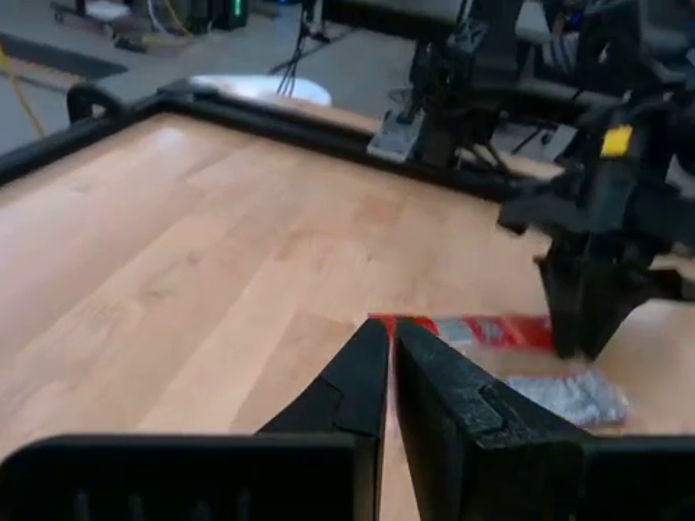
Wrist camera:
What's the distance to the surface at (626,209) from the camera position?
The camera is 31.1 centimetres from the surface at (626,209).
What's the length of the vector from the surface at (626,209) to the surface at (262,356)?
About 26.3 centimetres apart.
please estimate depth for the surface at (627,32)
I'd say 33.2 centimetres.
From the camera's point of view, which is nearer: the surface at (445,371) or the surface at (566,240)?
It looks like the surface at (445,371) is nearer.
